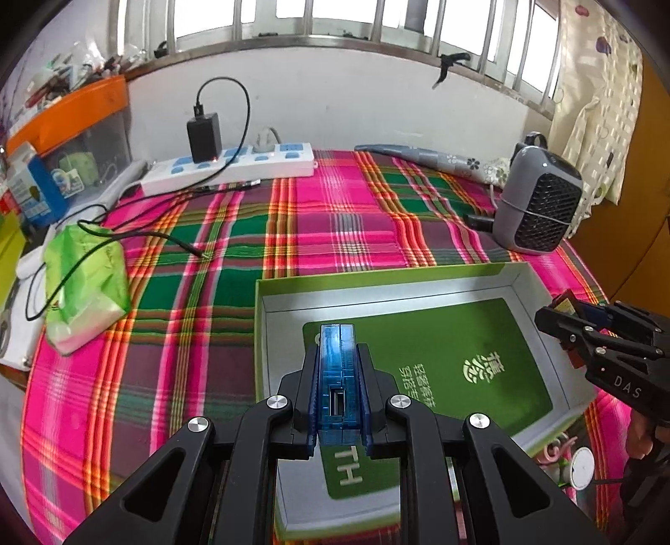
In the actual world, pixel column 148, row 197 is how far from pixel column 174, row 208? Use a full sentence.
The distance separating pixel column 148, row 197 and pixel column 174, row 208 is roughly 75 mm.
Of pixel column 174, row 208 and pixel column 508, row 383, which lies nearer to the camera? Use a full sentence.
Pixel column 174, row 208 and pixel column 508, row 383 differ in depth, and the closer of them is pixel column 508, row 383.
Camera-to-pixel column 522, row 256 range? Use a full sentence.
The image puts pixel column 522, row 256 at a depth of 256 mm.
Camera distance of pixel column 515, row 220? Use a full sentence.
In this image, the depth of pixel column 515, row 220 is roughly 224 mm.
